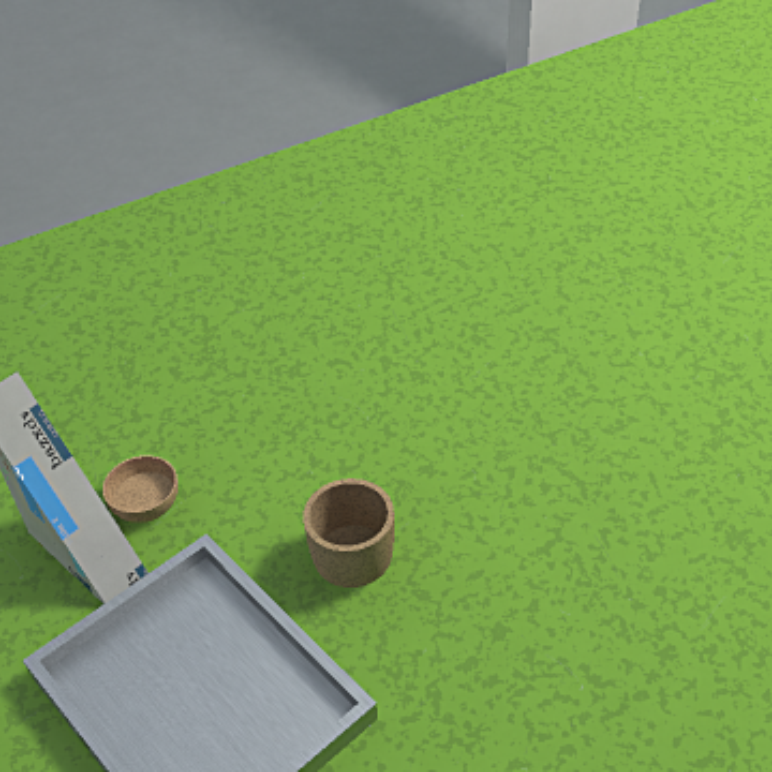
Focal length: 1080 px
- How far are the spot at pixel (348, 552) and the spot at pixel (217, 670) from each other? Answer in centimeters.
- 13.0 centimetres.
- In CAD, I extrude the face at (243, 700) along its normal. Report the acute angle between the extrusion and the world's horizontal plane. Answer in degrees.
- 90°.
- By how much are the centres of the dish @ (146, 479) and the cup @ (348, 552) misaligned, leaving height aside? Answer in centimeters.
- 19.1 centimetres.
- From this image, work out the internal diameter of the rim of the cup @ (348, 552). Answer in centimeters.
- 6.2 centimetres.
